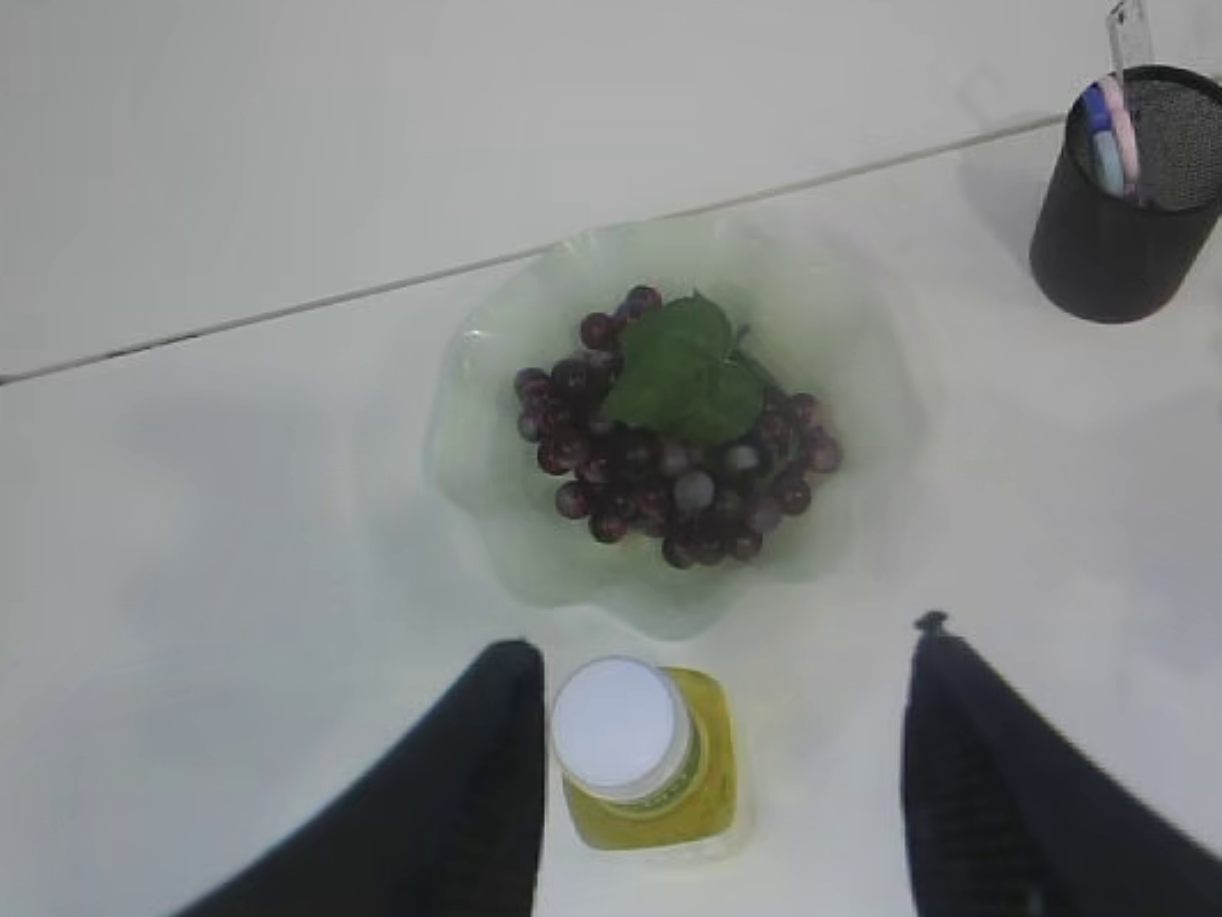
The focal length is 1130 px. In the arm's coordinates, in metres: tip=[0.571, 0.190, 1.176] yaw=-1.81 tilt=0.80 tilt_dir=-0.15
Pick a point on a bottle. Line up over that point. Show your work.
Bottle: pixel (637, 761)
Spot straight below the gripper: (783, 891)
Offset right in the picture ≈ -0.039 m
Offset up in the picture ≈ 0.026 m
Picture right, in the arm's axes = (cos(yaw), sin(yaw)) = (cos(-1.81), sin(-1.81)) = (-0.237, -0.972)
Picture up, in the arm's axes = (-sin(yaw), cos(yaw)) = (0.972, -0.237)
Move = offset right * picture right + offset up * picture up = -0.039 * (-0.237, -0.972) + 0.026 * (0.972, -0.237) = (0.035, 0.032) m
Goal = tip + move = (0.571, 0.190) + (0.035, 0.032) = (0.606, 0.222) m
Distance to move = sqrt(0.035^2 + 0.032^2) = 0.047 m
Lined up before the move (within 0.02 m)? 0.047 >= 0.02, so no
